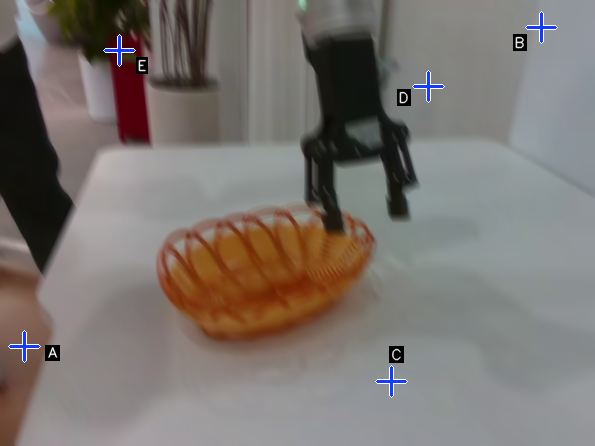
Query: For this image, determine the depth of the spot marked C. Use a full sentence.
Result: From where the picture was taken, the spot marked C is about 0.36 meters away.
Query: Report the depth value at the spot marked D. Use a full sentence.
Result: The spot marked D sits 1.37 meters from the camera.
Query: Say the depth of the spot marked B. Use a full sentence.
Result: The camera is separated from the spot marked B by 0.77 meters.
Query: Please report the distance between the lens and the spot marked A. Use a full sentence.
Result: From where the picture was taken, the spot marked A is about 1.55 meters away.
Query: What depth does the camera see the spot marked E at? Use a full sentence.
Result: The picture puts the spot marked E at a depth of 2.97 meters.
